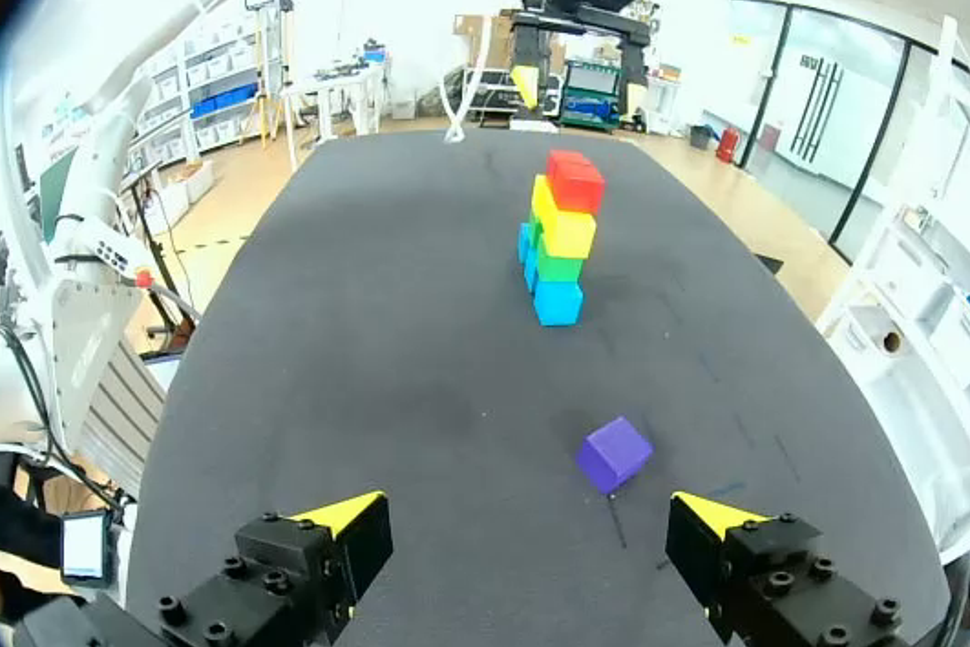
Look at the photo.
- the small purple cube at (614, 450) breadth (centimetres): 3.8
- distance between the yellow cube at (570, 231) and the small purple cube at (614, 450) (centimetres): 15.6
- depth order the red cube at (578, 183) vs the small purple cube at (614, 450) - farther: red cube
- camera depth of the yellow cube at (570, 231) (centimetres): 26.7
